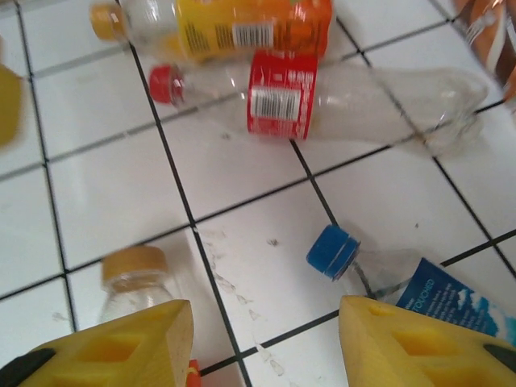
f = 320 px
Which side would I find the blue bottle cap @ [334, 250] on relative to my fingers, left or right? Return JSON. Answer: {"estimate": "right"}
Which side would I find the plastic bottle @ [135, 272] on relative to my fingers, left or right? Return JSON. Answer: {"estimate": "left"}
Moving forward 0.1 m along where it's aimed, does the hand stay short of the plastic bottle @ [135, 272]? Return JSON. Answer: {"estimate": false}
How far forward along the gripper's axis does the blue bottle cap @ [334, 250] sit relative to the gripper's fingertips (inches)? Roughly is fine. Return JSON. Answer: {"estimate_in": 4}
